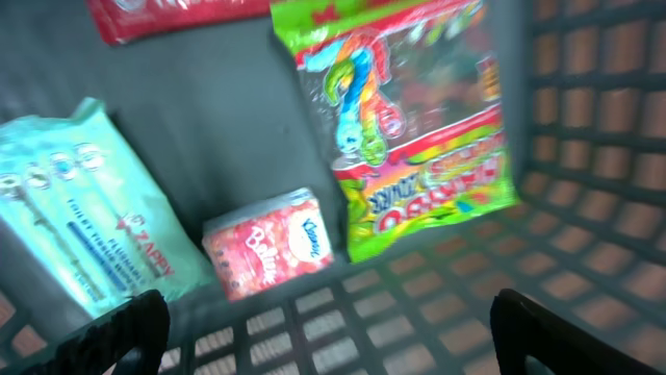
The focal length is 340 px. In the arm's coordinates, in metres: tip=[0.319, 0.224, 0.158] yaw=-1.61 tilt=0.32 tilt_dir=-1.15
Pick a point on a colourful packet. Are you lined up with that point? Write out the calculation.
Colourful packet: pixel (86, 211)
Spot straight below the gripper: (272, 175)
Offset right in the image ≈ -0.100 m
Offset up in the image ≈ -0.006 m
Image right, in the arm's axes = (cos(yaw), sin(yaw)) = (cos(-1.61), sin(-1.61)) = (-0.039, -0.999)
Image up, in the arm's axes = (-sin(yaw), cos(yaw)) = (0.999, -0.039)
Move = offset right * image right + offset up * image up = -0.100 * (-0.039, -0.999) + (-0.006) * (0.999, -0.039) = (-0.002, 0.100) m
New position = tip + move = (0.319, 0.224) + (-0.002, 0.100) = (0.317, 0.324) m
Length of the move = sqrt((-0.002)^2 + 0.100^2) = 0.100 m
Lined up (within 0.02 m)? 0.100 >= 0.02, so no
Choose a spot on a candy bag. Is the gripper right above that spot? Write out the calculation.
Candy bag: pixel (396, 63)
Spot straight below the gripper: (272, 175)
Offset right in the image ≈ 0.070 m
Offset up in the image ≈ 0.071 m
Image right, in the arm's axes = (cos(yaw), sin(yaw)) = (cos(-1.61), sin(-1.61)) = (-0.039, -0.999)
Image up, in the arm's axes = (-sin(yaw), cos(yaw)) = (0.999, -0.039)
Move = offset right * image right + offset up * image up = 0.070 * (-0.039, -0.999) + 0.071 * (0.999, -0.039) = (0.068, -0.073) m
New position = tip + move = (0.319, 0.224) + (0.068, -0.073) = (0.387, 0.151) m
Length of the move = sqrt(0.068^2 + (-0.073)^2) = 0.100 m
Lined up (within 0.02 m)? 0.100 >= 0.02, so no
